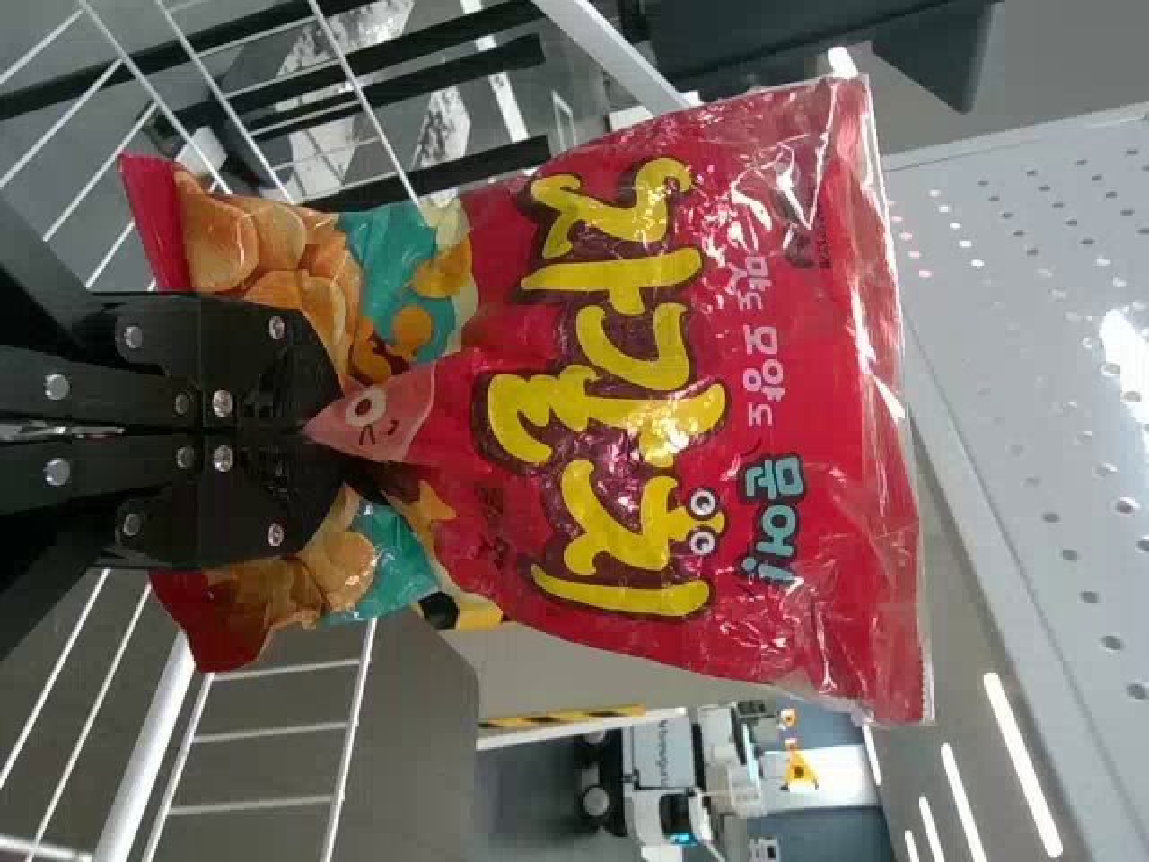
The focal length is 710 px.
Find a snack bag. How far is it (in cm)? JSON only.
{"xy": [656, 448], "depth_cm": 16.0}
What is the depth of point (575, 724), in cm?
212.0
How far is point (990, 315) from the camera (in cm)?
32.9
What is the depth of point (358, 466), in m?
0.180
